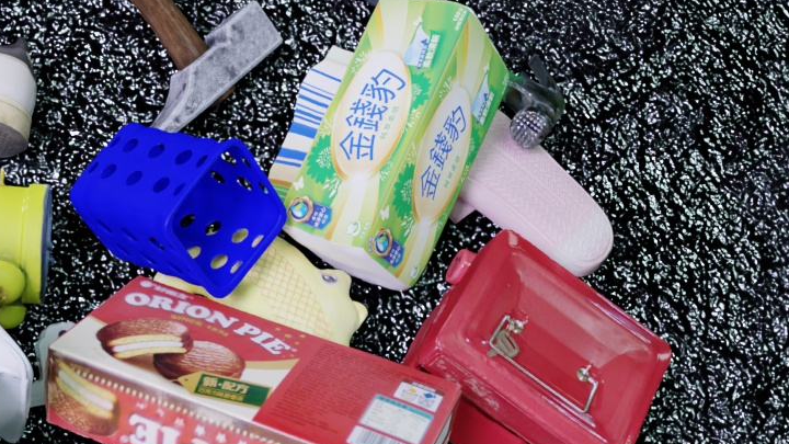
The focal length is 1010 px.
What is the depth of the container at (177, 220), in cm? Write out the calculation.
Edges: (108, 143), (257, 262)
Actual size ≈ 13.2 cm
Apparent size = √((257 - 108)² + (262 - 143)²) = 191 px
Depth = focal length × actual size / apparent size = 1010 × 13.2 / 191 = 69.8 cm
